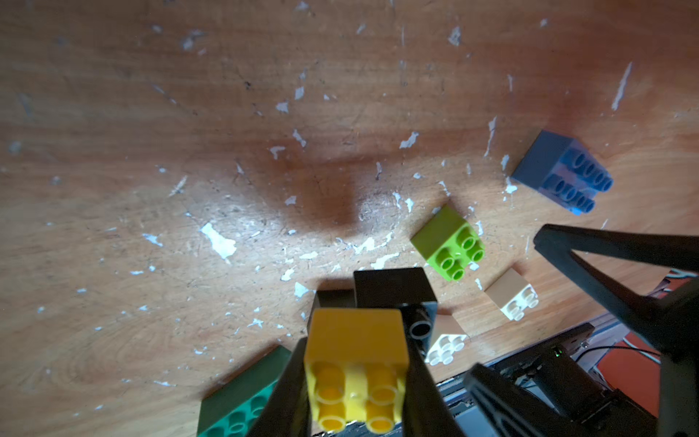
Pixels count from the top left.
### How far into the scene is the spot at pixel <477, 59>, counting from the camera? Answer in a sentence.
The camera's distance to the spot at pixel <477, 59> comes out to 0.116 m.

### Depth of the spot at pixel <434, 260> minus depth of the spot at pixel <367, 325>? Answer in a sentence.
Relative to the camera, the spot at pixel <434, 260> is deeper than the spot at pixel <367, 325> by 0.063 m.

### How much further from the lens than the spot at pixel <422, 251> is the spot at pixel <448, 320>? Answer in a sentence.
Along the depth axis, the spot at pixel <448, 320> lies beyond the spot at pixel <422, 251> by 0.066 m.

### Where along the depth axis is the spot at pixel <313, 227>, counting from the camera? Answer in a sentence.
The distance between the lens and the spot at pixel <313, 227> is 0.128 m.

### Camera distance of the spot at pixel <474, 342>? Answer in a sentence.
The photo places the spot at pixel <474, 342> at a depth of 0.271 m.

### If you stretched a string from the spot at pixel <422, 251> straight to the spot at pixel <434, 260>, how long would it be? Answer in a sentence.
Measured in 3D, the distance from the spot at pixel <422, 251> to the spot at pixel <434, 260> is 0.008 m.

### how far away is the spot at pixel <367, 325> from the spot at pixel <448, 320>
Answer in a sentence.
The distance separating the spot at pixel <448, 320> and the spot at pixel <367, 325> is roughly 0.163 m.

